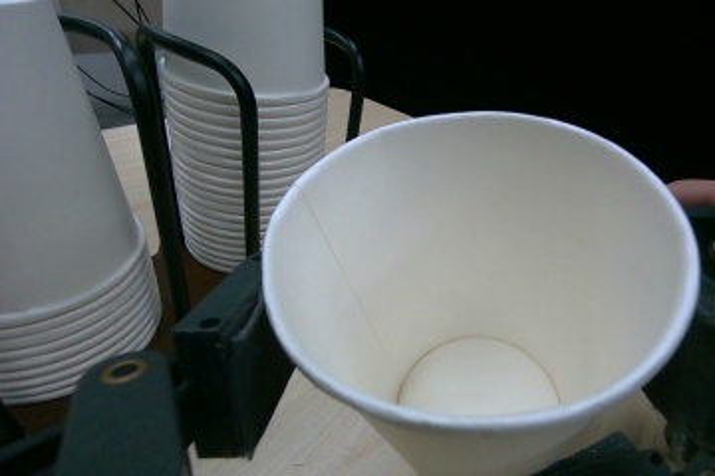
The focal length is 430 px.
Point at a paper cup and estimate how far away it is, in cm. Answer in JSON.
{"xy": [477, 298], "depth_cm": 12.5}
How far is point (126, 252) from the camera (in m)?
0.16
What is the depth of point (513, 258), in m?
0.11
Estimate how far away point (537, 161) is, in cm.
9.0
